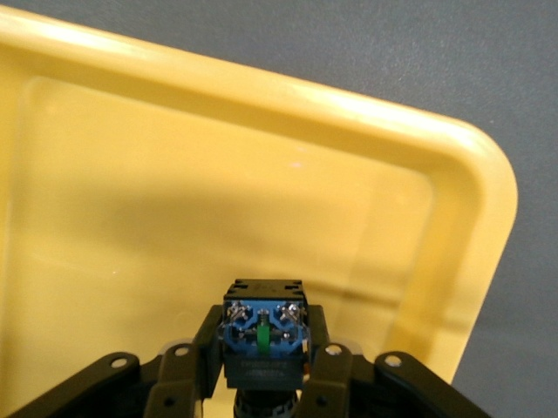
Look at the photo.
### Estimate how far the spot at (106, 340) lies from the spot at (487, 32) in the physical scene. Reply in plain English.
From the spot at (487, 32) to the spot at (106, 340) it is 255 mm.

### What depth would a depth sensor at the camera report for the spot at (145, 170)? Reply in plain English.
The z-distance from the camera to the spot at (145, 170) is 175 mm.

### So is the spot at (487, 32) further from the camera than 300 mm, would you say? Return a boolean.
False

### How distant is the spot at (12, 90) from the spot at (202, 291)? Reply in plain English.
The direct distance between the spot at (202, 291) and the spot at (12, 90) works out to 139 mm.

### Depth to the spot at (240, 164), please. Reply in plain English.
The distance between the lens and the spot at (240, 164) is 171 mm.

